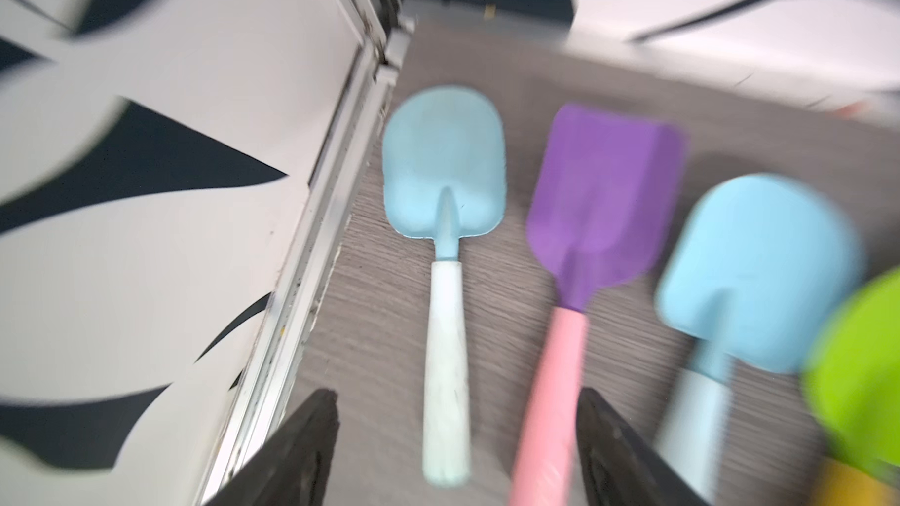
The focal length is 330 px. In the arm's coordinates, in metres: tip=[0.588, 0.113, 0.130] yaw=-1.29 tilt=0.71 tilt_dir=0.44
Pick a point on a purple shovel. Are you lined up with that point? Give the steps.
Purple shovel: pixel (614, 159)
Where the gripper would land if lowered straight down: (469, 362)
Error right in the image: about 0.081 m
Error up in the image: about 0.101 m
Image right, in the arm's axes = (cos(yaw), sin(yaw)) = (cos(-1.29), sin(-1.29)) = (0.277, -0.961)
Image up, in the arm's axes = (-sin(yaw), cos(yaw)) = (0.961, 0.277)
Move = error right * image right + error up * image up = 0.081 * (0.277, -0.961) + 0.101 * (0.961, 0.277) = (0.119, -0.050) m
New position = tip + move = (0.588, 0.113) + (0.119, -0.050) = (0.707, 0.063) m
Length of the move = sqrt(0.119^2 + (-0.050)^2) = 0.129 m
Lined up (within 0.02 m)? 0.129 >= 0.02, so no
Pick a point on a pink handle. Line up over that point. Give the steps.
Pink handle: pixel (545, 449)
Where the gripper would land if lowered straight down: (469, 362)
Error right in the image: about 0.036 m
Error up in the image: about -0.033 m
Image right, in the arm's axes = (cos(yaw), sin(yaw)) = (cos(-1.29), sin(-1.29)) = (0.277, -0.961)
Image up, in the arm's axes = (-sin(yaw), cos(yaw)) = (0.961, 0.277)
Move = error right * image right + error up * image up = 0.036 * (0.277, -0.961) + (-0.033) * (0.961, 0.277) = (-0.022, -0.044) m
New position = tip + move = (0.588, 0.113) + (-0.022, -0.044) = (0.566, 0.069) m
Length of the move = sqrt((-0.022)^2 + (-0.044)^2) = 0.049 m
Already lined up (within 0.02 m)? 0.049 >= 0.02, so no
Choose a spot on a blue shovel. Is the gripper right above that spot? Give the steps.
Blue shovel: pixel (443, 140)
Where the gripper would land if lowered straight down: (469, 362)
Error right in the image: about -0.013 m
Error up in the image: about 0.118 m
Image right, in the arm's axes = (cos(yaw), sin(yaw)) = (cos(-1.29), sin(-1.29)) = (0.277, -0.961)
Image up, in the arm's axes = (-sin(yaw), cos(yaw)) = (0.961, 0.277)
Move = error right * image right + error up * image up = -0.013 * (0.277, -0.961) + 0.118 * (0.961, 0.277) = (0.110, 0.045) m
New position = tip + move = (0.588, 0.113) + (0.110, 0.045) = (0.698, 0.158) m
Length of the move = sqrt(0.110^2 + 0.045^2) = 0.119 m
Lined up (within 0.02 m)? 0.119 >= 0.02, so no
